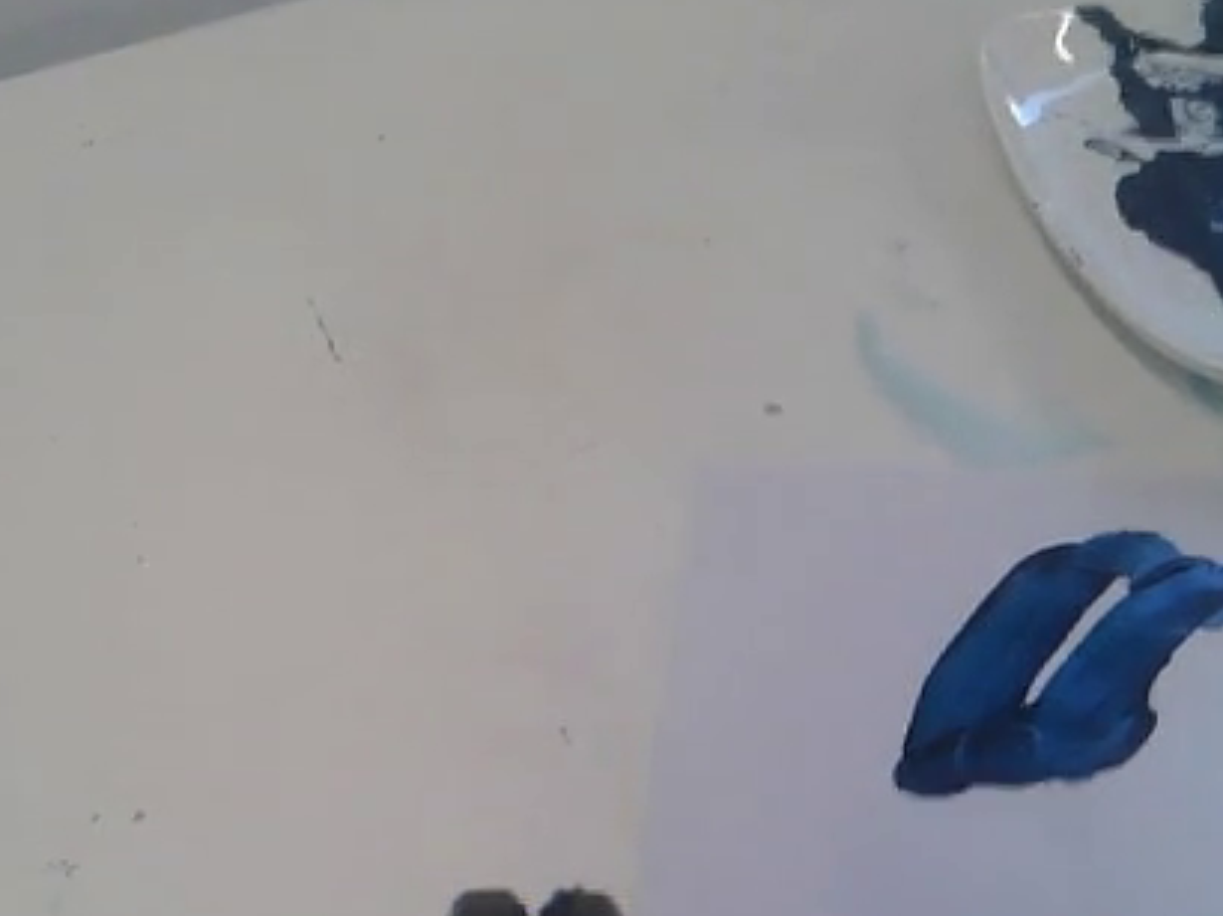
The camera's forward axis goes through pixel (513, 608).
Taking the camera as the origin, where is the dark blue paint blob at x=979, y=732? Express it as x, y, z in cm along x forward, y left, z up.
(39.7, -12.5, -3.4)
